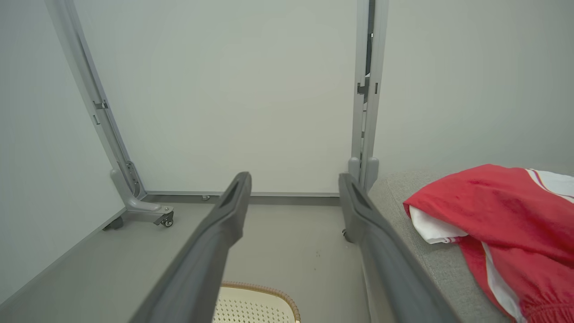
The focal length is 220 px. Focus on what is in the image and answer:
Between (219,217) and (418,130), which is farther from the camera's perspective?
(418,130)

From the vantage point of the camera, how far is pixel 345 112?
756 millimetres

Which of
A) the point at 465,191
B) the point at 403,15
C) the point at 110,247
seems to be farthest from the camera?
the point at 110,247

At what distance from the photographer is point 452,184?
12.11 inches

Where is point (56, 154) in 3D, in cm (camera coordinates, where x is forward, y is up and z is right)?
(66.4, 2.2, -72.2)

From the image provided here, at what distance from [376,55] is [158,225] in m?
0.996

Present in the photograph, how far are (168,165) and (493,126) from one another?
1225mm

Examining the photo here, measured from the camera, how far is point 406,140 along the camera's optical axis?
29.89 inches

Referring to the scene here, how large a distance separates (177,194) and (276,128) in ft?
1.890

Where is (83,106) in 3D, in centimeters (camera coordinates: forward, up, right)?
(73.6, 19.2, -70.0)

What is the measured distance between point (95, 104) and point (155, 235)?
55.2cm

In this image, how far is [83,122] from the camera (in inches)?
29.13

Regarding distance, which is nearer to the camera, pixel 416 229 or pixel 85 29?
pixel 416 229

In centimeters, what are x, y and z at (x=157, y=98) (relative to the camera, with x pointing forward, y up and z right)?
(82.9, 23.9, -48.9)

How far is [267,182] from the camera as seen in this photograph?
3.008 feet

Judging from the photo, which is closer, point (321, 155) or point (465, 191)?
point (465, 191)

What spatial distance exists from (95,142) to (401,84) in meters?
1.078

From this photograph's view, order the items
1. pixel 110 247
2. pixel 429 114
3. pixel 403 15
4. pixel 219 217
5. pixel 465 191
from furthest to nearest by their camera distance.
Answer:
pixel 110 247 → pixel 429 114 → pixel 403 15 → pixel 465 191 → pixel 219 217

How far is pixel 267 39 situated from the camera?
69.5 cm

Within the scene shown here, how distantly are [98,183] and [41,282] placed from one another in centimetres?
37.1

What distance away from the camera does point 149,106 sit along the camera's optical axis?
846 mm

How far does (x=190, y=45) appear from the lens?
0.731 m

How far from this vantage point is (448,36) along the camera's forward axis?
0.616m
